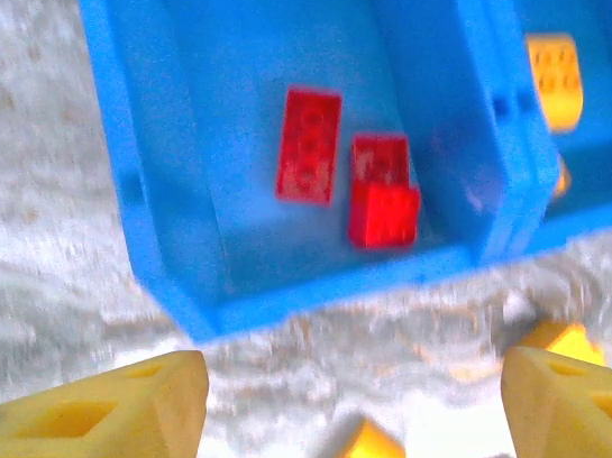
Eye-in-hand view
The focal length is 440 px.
<question>Turn this picture upside down. Is the yellow brick at pixel (551, 53) then on the left or right of the red lego at pixel (310, 134)?</question>
<answer>left</answer>
<question>If image x increased to the left instead, would the x of the red lego at pixel (310, 134) minus the x of the yellow brick at pixel (551, 53) be positive or negative?</question>
<answer>positive</answer>
<question>After flipping this image so top swaps with bottom, is the blue bin at pixel (202, 27) on the left or right?</question>
<answer>left</answer>
<question>If the photo is trimmed a little at a time from the bottom, which of the yellow brick at pixel (551, 53) or the red lego at pixel (310, 134) gets cut off first?</question>
<answer>the red lego</answer>
